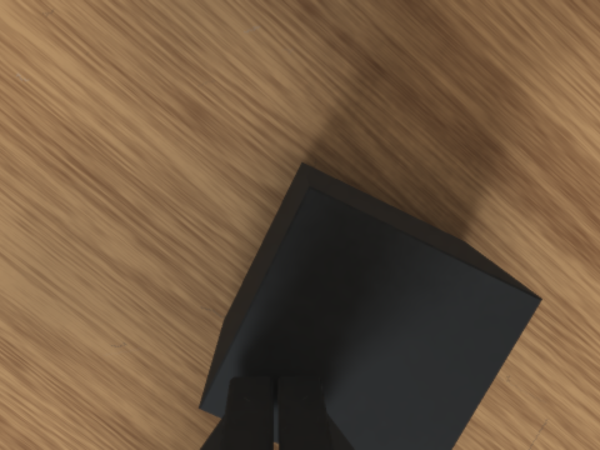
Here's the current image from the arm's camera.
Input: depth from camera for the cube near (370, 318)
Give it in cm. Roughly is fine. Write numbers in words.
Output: Thirteen centimetres
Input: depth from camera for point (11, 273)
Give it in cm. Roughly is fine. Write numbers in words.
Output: Nineteen centimetres
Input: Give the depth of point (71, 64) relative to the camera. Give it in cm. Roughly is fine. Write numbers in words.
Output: Seventeen centimetres
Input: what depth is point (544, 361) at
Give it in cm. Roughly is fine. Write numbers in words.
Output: Twenty centimetres
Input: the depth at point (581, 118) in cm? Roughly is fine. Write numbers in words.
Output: Eighteen centimetres
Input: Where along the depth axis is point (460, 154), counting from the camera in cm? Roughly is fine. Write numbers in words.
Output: Eighteen centimetres
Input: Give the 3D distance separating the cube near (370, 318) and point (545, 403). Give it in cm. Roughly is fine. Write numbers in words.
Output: Ten centimetres
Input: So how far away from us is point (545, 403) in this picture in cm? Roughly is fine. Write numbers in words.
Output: Twenty centimetres
